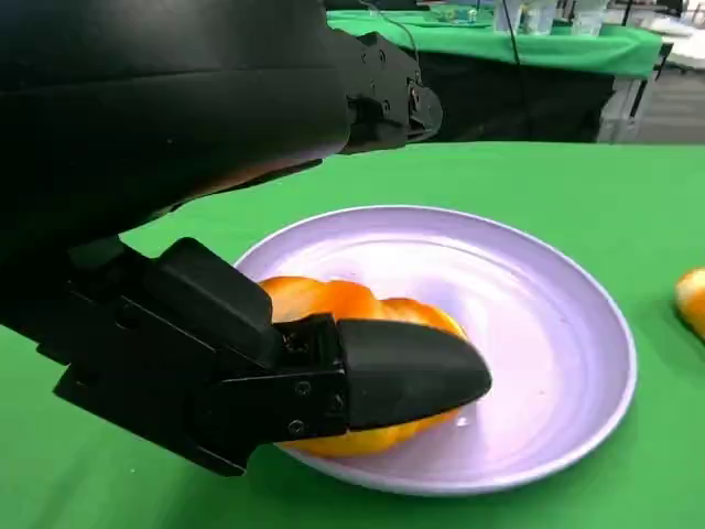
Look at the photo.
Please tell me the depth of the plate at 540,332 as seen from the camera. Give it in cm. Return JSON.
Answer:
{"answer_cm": 22.2}
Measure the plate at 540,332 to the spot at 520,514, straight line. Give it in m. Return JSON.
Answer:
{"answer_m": 0.098}
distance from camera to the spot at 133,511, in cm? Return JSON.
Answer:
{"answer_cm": 14.7}
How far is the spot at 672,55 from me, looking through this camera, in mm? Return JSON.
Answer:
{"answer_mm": 870}
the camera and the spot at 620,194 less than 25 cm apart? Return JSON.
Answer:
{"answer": false}
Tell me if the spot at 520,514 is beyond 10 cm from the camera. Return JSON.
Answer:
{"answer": true}
